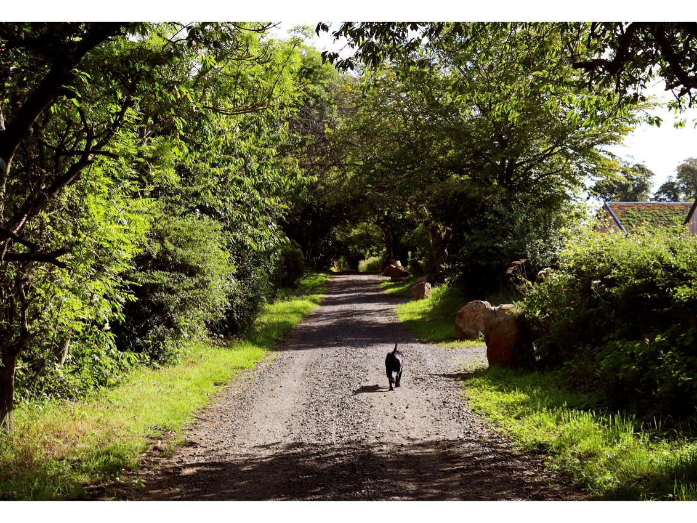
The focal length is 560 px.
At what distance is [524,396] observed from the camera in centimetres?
775

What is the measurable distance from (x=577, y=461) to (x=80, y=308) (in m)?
5.74

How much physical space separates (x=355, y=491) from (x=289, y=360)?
7438 millimetres

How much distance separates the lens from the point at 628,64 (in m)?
6.58

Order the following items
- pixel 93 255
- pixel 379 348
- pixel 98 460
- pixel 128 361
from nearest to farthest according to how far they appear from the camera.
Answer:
pixel 98 460 → pixel 93 255 → pixel 128 361 → pixel 379 348

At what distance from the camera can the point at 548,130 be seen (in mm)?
16707

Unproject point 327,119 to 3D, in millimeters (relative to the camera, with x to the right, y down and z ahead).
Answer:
(-778, -5183, 20388)

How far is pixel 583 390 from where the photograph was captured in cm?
747

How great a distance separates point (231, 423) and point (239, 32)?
484 centimetres

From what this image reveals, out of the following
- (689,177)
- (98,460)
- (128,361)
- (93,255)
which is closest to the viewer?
(98,460)

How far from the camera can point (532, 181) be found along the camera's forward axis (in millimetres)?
18098

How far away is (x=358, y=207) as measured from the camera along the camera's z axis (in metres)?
25.4

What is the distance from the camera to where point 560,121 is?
54.4 feet

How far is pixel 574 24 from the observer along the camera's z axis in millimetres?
6618

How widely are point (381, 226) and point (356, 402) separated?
35.3 m

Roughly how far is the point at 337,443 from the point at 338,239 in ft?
120

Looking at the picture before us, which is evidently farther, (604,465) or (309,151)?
(309,151)

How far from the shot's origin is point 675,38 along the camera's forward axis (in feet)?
19.2

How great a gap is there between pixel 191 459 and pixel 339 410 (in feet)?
7.87

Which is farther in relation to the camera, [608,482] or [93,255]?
[93,255]

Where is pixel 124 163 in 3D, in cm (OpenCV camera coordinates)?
(-315, -138, 784)

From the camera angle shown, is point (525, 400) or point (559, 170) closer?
point (525, 400)

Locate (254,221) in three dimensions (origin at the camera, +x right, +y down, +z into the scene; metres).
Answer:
(-2.47, -1.05, 14.62)
